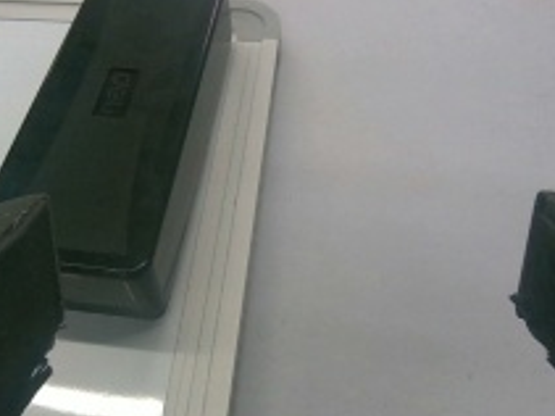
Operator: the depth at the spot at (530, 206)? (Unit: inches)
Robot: 7.8 in
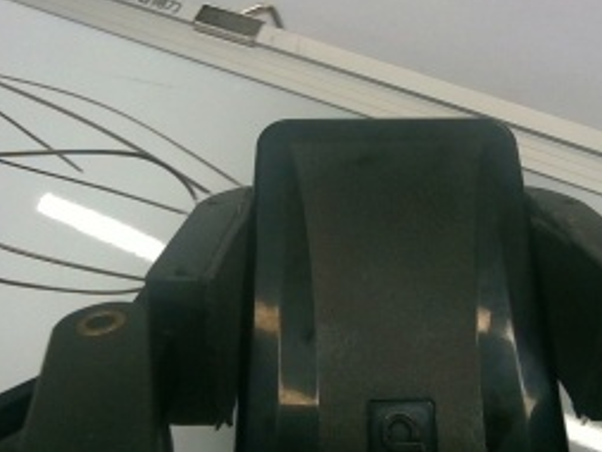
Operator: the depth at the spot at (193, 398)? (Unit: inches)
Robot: 3.0 in
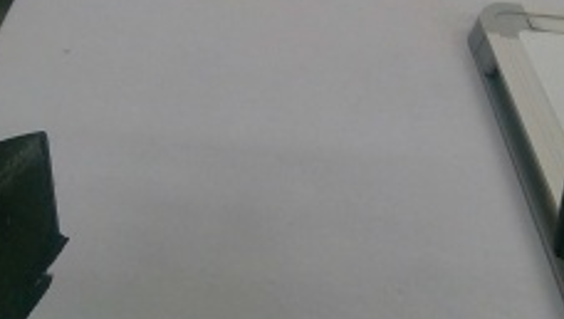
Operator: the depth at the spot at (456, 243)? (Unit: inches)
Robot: 7.3 in
